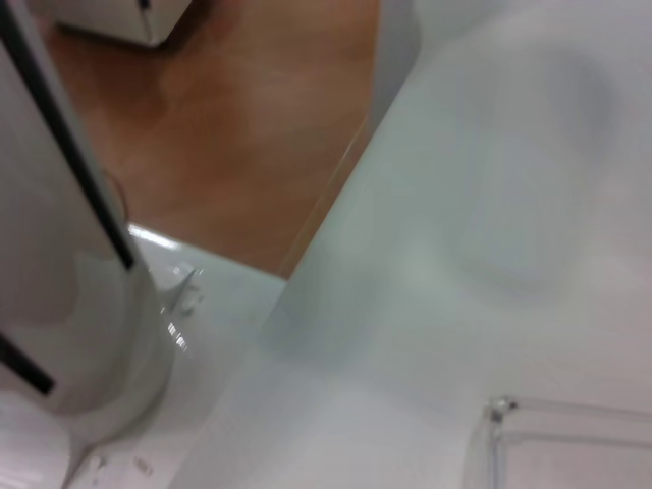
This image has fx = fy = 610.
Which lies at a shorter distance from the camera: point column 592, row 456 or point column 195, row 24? Point column 592, row 456
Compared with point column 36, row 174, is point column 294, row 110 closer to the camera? No
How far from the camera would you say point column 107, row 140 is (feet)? About 4.0 feet
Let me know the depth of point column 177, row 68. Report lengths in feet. About 4.3 feet
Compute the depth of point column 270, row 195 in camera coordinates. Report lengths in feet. About 3.9 feet
